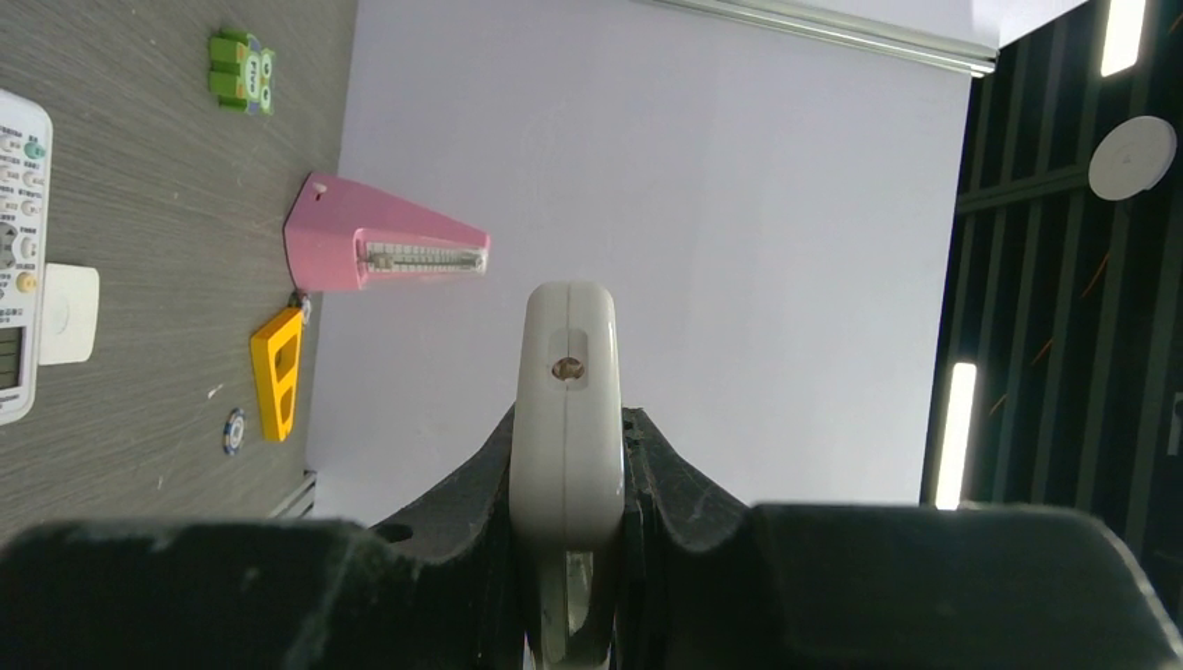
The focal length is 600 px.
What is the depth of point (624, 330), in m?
0.870
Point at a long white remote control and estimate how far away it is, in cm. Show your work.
Position in the image: (23, 271)
Endpoints: (25, 99), (25, 413)
Span in the image = 413 - 99 = 314 px
Physical span ~ 12.9 cm
Depth = focal length * physical span / span in the image = 600 * 12.9 / 314 = 24.6 cm
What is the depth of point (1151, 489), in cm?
165.2
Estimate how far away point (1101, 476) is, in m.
1.776
